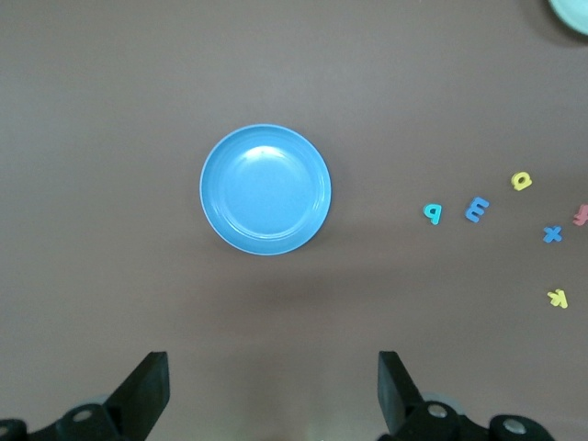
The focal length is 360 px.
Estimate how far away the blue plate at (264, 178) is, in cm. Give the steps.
Physical span ≈ 19.7 cm
Edges: (265, 124), (265, 254)
Span in pixels = 254 − 124 = 130 px
Depth = focal length × physical span ÷ span in pixels = 360 × 19.7 ÷ 130 = 54.6 cm
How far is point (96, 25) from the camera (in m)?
0.51
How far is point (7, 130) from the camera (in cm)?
54.7
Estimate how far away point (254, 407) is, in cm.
63.8
